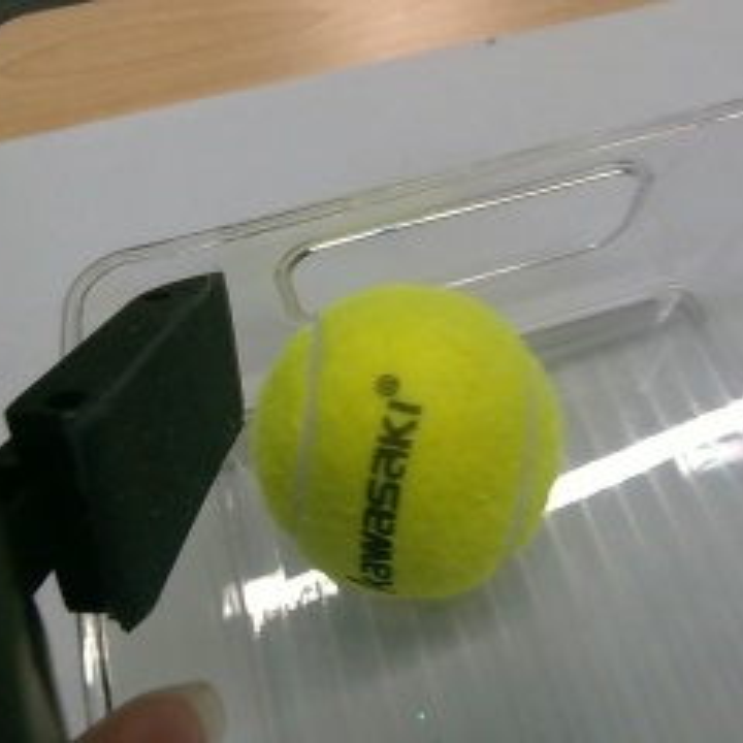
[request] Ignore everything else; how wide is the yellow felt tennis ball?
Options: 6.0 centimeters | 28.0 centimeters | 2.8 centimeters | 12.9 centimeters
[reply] 6.0 centimeters
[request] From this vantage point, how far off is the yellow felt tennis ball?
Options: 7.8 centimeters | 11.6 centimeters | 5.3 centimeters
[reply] 11.6 centimeters
